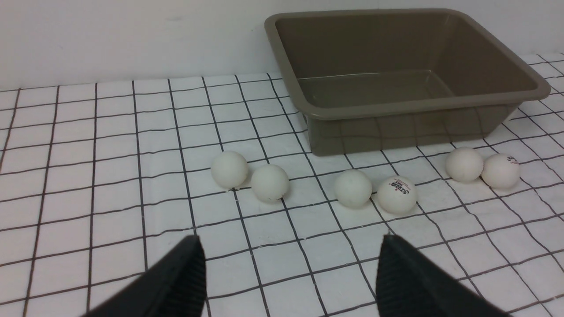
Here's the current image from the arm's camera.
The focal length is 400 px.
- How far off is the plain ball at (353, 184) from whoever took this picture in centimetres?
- 41.4 cm
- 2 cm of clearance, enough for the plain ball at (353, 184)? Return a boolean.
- False
